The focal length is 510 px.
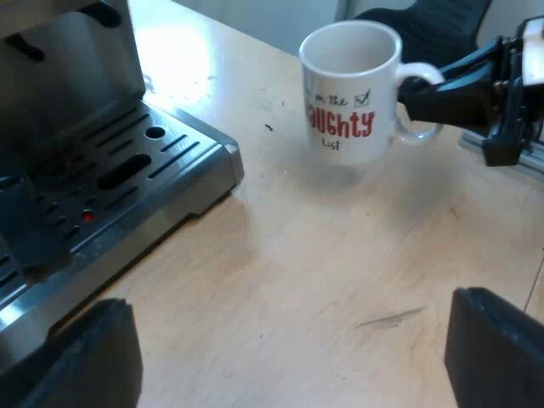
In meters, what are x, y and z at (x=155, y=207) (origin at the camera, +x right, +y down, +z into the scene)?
(-0.102, -0.007, 0.427)

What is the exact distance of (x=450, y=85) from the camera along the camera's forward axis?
1.263 ft

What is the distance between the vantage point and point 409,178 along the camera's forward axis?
571mm

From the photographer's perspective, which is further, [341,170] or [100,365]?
[341,170]

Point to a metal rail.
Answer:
(534, 161)

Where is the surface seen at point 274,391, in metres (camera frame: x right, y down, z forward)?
(-0.003, 0.129, 0.383)

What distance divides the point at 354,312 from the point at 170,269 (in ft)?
0.536

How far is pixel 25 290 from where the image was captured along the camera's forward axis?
0.354 m

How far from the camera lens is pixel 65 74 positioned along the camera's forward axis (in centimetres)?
43.6

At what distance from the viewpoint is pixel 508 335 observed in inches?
3.63

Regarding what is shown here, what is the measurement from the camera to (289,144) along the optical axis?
1.933 feet

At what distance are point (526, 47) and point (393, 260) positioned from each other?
0.706 ft

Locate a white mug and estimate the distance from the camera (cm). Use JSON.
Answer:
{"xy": [348, 94], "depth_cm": 40.3}

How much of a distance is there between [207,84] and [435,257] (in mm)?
355

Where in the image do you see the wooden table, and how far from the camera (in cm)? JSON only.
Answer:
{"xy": [323, 273], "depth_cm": 46.5}

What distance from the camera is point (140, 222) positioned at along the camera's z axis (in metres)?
0.416

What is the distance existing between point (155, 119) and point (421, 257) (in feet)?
0.943

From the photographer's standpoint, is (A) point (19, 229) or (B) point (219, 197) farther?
(B) point (219, 197)

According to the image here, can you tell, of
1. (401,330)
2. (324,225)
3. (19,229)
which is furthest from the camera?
(324,225)

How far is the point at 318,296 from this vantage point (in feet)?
1.467
